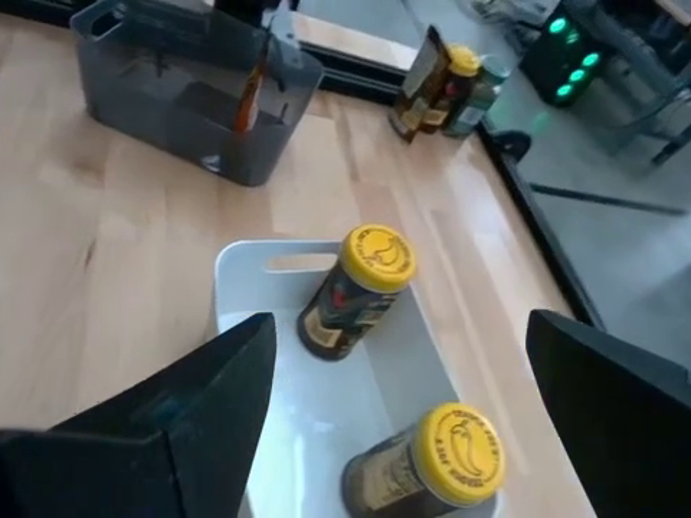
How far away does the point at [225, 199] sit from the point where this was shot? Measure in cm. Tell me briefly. 42.7 cm or so.
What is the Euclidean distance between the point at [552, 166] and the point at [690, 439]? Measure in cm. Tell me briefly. Estimated: 294.4 cm.
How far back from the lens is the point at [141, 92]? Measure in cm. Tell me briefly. Approximately 39.1 cm.
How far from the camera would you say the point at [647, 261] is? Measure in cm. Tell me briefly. About 245.6 cm from the camera.
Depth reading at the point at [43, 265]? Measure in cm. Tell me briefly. Approximately 32.5 cm.
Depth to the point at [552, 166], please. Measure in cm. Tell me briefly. Somewhere near 270.4 cm.
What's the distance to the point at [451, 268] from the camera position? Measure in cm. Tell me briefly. Close to 49.1 cm.
